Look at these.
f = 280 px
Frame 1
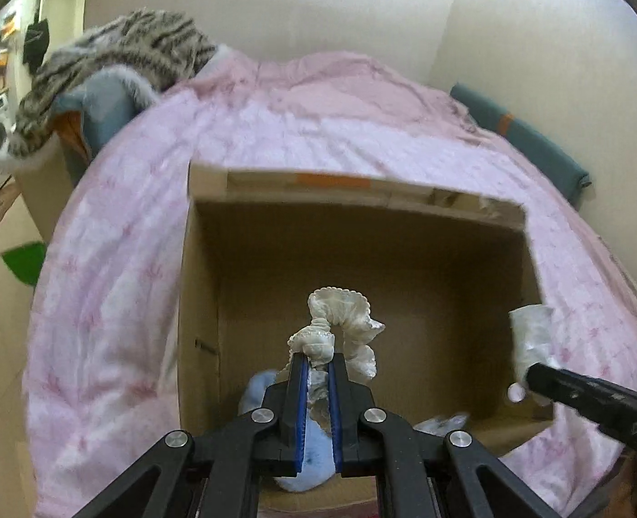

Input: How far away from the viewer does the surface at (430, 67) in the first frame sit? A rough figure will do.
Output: 1.43 meters
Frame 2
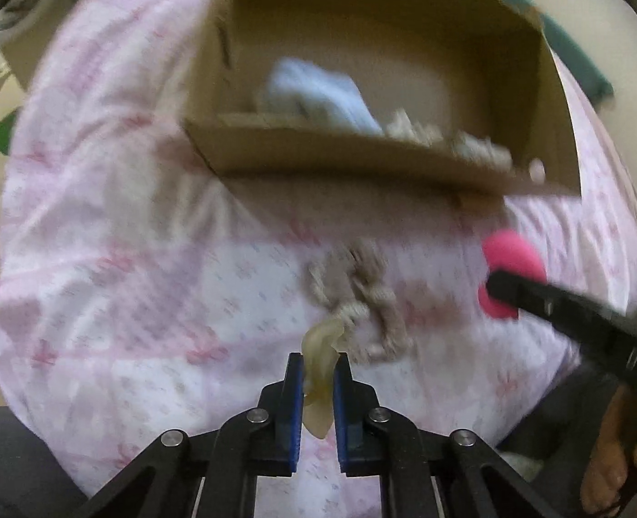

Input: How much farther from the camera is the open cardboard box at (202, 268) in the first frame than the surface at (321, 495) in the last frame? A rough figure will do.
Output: 0.07 meters
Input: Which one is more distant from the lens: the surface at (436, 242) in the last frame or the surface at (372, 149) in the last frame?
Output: the surface at (436, 242) in the last frame
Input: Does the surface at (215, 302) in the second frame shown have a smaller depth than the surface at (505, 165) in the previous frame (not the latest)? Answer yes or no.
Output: yes
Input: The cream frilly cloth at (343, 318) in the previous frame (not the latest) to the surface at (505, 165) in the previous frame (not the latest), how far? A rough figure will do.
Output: 1.00 meters
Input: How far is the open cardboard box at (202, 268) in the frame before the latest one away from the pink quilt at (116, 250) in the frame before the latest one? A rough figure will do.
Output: 0.19 meters
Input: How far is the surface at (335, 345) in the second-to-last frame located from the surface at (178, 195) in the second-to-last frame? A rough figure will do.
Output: 0.35 meters
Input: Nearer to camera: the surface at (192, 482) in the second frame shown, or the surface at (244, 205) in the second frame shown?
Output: the surface at (192, 482) in the second frame shown
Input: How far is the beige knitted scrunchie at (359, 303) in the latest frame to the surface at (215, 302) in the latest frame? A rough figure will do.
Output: 0.08 meters
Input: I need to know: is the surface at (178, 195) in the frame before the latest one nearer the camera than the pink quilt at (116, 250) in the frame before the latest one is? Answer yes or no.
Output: no
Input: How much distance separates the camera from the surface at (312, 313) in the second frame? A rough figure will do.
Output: 0.17 meters
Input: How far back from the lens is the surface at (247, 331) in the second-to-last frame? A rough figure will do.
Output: 0.23 meters
